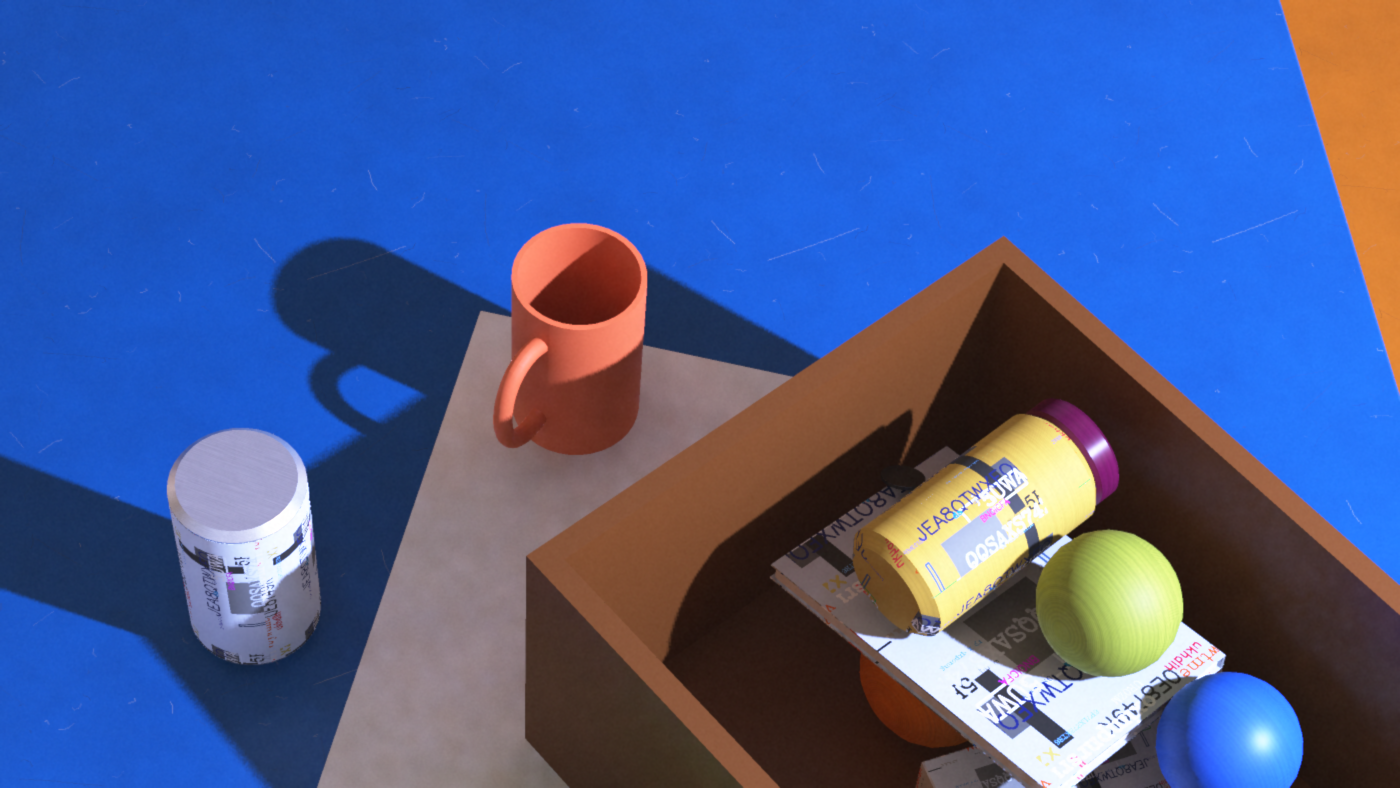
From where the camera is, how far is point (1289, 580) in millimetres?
1270

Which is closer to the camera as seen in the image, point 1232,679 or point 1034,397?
point 1232,679

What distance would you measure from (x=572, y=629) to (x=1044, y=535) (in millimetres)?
230

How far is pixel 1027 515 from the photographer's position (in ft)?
4.127

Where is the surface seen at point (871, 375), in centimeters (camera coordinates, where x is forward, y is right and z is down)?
(130.4, 8.3, -0.9)

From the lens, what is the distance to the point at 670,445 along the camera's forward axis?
145.4cm

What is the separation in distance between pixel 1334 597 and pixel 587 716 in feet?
1.150

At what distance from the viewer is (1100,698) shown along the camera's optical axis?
49.50 inches

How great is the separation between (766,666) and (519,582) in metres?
0.136

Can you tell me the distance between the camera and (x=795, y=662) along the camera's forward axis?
4.514 feet

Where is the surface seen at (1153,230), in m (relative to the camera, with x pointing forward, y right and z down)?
(1.562, 0.263, -0.095)

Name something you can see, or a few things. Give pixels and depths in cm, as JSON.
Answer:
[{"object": "jar", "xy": [984, 516], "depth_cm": 125.0}, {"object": "coin", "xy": [902, 477], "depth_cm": 134.6}]

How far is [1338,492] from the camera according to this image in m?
1.461

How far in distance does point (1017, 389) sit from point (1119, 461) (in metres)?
0.071

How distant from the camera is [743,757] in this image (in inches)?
45.44

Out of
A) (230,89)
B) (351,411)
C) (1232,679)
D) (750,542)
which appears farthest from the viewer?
(230,89)

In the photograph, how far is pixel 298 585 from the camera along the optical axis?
4.334 feet
